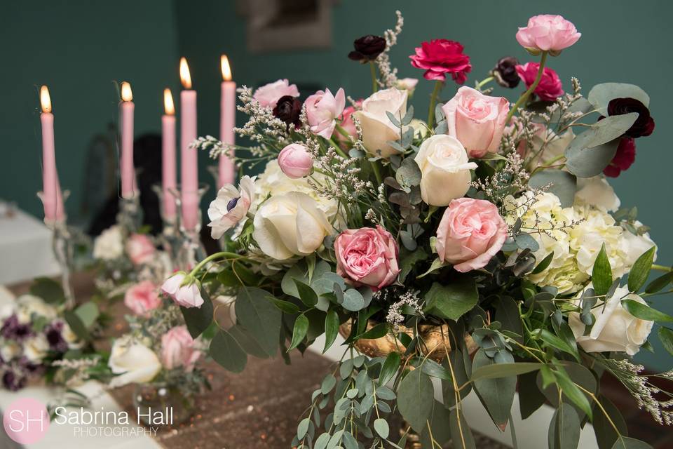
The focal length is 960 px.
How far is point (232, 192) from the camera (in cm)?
103.8
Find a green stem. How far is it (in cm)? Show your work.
Position in the image: (530, 88)
Edges: (507, 122), (546, 52)
Span in pixels = √((546 − 507)² + (122 − 52)²) = 80 px
Actual span ≈ 8.9 cm
Depth = focal length × actual span ÷ span in pixels = 960 × 8.9 ÷ 80 = 106.8 cm
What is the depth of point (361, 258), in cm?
98.5
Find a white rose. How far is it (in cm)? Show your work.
Position in the image: (613, 327)
Edges: (574, 334), (653, 322)
Span in pixels = √((653 − 574)² + (334 − 322)²) = 80 px
Actual span ≈ 8.1 cm
Depth = focal length × actual span ÷ span in pixels = 960 × 8.1 ÷ 80 = 97.2 cm
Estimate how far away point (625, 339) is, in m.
0.97
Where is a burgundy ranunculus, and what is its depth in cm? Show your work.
Position in the image: (442, 60)
Edges: (411, 55), (471, 67)
Span in pixels = √((471 − 411)² + (67 − 55)²) = 61 px
Actual span ≈ 6.6 cm
Depth = focal length × actual span ÷ span in pixels = 960 × 6.6 ÷ 61 = 103.9 cm
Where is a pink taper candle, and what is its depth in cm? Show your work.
Position in the image: (188, 151)
Edges: (183, 57), (190, 230)
Span in pixels = √((190 − 183)² + (230 − 57)²) = 173 px
Actual span ≈ 23.2 cm
Depth = focal length × actual span ÷ span in pixels = 960 × 23.2 ÷ 173 = 128.7 cm
